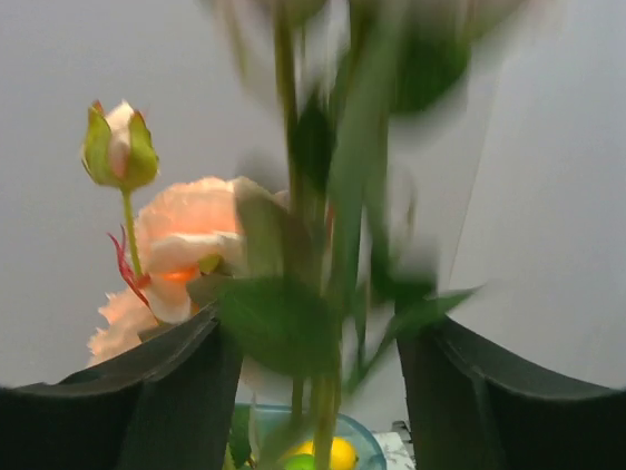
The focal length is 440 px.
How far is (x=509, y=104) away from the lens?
0.492 m

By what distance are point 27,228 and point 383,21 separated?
0.508 m

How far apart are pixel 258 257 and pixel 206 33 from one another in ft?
1.309

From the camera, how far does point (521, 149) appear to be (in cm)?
47.0

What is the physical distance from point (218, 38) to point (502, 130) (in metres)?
0.331

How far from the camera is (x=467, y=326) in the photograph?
55.9cm

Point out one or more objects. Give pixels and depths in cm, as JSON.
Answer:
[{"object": "blurred green stems", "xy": [335, 258], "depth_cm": 11.7}, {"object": "bud", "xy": [118, 147], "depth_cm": 14.8}]

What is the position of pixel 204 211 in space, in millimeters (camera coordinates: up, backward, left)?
(9, -170, 42)

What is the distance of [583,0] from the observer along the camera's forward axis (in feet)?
1.294

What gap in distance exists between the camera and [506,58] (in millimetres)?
498

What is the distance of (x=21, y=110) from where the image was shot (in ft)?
1.455

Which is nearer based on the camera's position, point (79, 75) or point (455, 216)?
point (79, 75)

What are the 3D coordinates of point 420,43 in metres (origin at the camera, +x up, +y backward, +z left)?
(0.041, -0.093, -0.023)

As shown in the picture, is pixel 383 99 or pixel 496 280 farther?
pixel 496 280

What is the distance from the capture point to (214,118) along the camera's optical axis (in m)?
0.478

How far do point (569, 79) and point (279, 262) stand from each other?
0.413 metres

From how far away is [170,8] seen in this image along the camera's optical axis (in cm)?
43.5

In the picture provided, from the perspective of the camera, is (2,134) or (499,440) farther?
(2,134)
